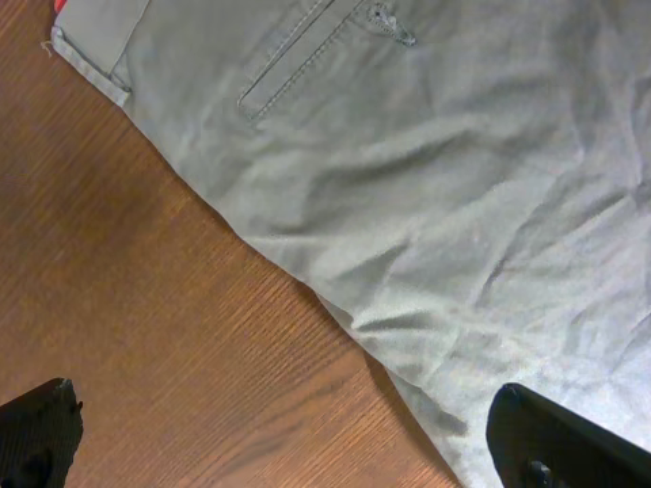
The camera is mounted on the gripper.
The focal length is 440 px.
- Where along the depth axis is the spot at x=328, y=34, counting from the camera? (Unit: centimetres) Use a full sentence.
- The spot at x=328, y=34 has a depth from the camera of 21.5 centimetres.
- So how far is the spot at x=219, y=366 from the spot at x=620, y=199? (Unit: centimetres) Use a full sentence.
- The straight-line distance between the spot at x=219, y=366 and the spot at x=620, y=199 is 21.8 centimetres.
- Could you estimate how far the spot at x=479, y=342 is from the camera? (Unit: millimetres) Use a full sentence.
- The z-distance from the camera to the spot at x=479, y=342 is 222 millimetres.
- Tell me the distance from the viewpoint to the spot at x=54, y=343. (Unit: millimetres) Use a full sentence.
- Relative to the camera, the spot at x=54, y=343 sits at a depth of 245 millimetres.
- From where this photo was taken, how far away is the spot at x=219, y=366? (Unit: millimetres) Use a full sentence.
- Looking through the camera, the spot at x=219, y=366 is about 249 millimetres away.
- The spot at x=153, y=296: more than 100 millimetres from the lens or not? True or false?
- true
